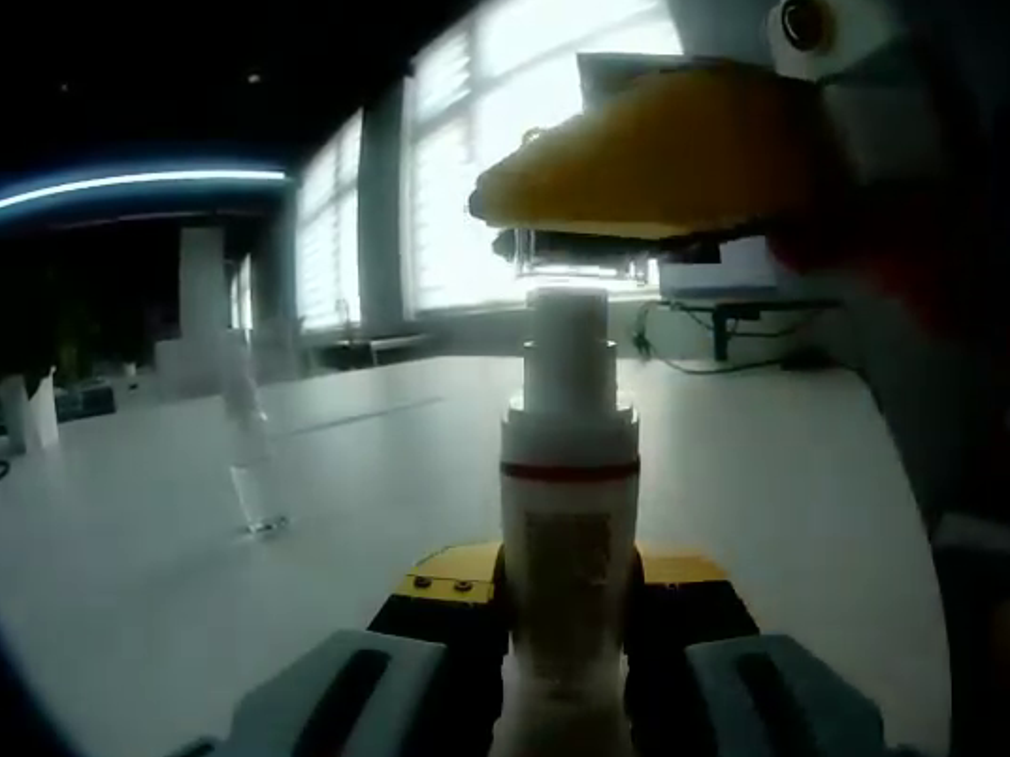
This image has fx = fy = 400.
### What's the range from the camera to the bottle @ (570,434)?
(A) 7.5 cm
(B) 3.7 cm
A

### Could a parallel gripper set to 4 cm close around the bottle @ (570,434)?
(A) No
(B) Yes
B

